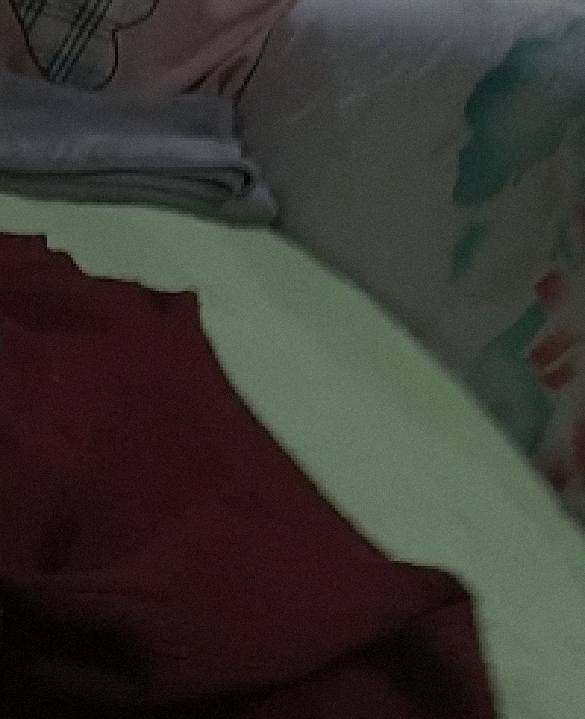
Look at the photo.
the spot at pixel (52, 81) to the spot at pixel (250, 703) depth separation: 23.0 in
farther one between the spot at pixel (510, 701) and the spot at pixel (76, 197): the spot at pixel (76, 197)
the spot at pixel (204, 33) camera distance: 31.4 in
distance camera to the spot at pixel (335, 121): 26.0 in
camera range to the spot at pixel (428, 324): 20.8 in
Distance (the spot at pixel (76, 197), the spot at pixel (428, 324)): 13.8 in
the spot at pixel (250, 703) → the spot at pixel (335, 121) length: 23.7 in
